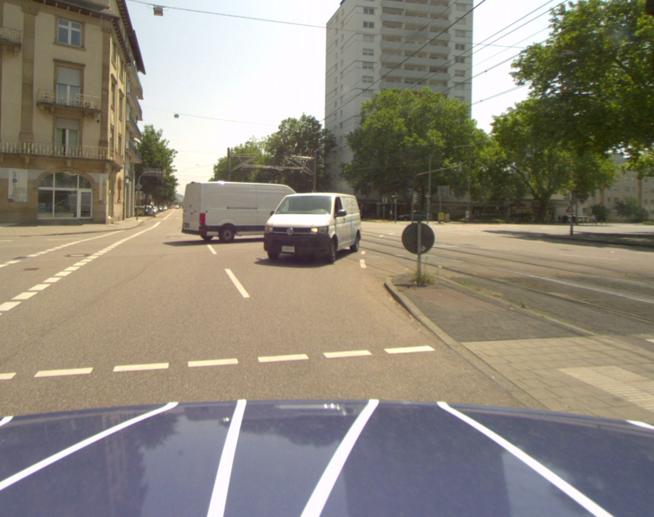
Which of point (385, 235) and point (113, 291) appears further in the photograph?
point (385, 235)

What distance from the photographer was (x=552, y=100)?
3499cm

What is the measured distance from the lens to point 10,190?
69.7ft

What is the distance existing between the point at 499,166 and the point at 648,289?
68.9m

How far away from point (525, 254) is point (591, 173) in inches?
2379

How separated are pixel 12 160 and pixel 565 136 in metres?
42.0

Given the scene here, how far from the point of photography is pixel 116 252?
12.6m

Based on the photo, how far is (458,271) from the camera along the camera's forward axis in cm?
1154

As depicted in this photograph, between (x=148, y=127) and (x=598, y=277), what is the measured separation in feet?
187

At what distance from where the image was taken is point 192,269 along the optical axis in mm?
9765

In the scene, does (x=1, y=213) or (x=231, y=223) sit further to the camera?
(x=1, y=213)

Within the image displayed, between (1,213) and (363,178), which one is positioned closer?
(1,213)

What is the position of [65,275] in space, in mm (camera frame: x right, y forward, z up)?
(-6195, 8264, -471)

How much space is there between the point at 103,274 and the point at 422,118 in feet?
195

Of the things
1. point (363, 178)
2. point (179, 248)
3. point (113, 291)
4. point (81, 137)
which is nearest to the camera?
point (113, 291)

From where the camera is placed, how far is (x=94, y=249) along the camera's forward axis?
13.1 m

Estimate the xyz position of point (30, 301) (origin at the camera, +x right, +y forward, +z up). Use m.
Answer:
(-5.24, 6.08, -0.81)

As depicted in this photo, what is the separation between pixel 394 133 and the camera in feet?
192

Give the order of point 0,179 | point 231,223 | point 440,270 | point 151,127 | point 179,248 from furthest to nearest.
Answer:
point 151,127 → point 0,179 → point 231,223 → point 179,248 → point 440,270

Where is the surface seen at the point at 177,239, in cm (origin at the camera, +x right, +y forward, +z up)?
(-727, 1778, 85)

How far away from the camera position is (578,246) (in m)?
24.6

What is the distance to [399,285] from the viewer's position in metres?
8.38

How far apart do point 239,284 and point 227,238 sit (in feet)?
24.9
